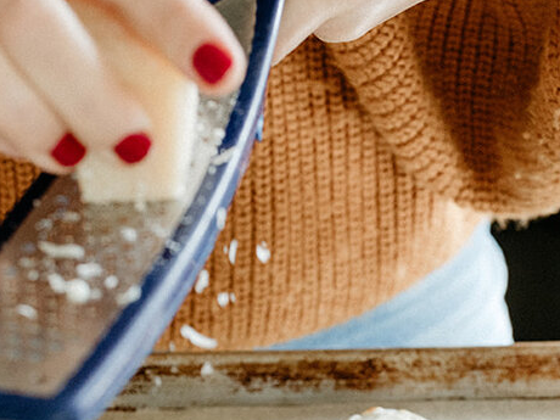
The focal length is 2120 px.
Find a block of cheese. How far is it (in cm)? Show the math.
Position in the image: (158, 107)
Opposite edges: (106, 6), (154, 200)
Span in the image = √((154 - 106)² + (200 - 6)²) = 200 px
Actual span ≈ 6.1 cm
Distance = focal length × actual span / span in the image = 2120 × 6.1 / 200 = 64.7 cm
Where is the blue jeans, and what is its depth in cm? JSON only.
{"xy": [385, 326], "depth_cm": 96.3}
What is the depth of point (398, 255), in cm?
94.0
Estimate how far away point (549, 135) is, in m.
0.877
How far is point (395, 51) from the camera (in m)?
0.864
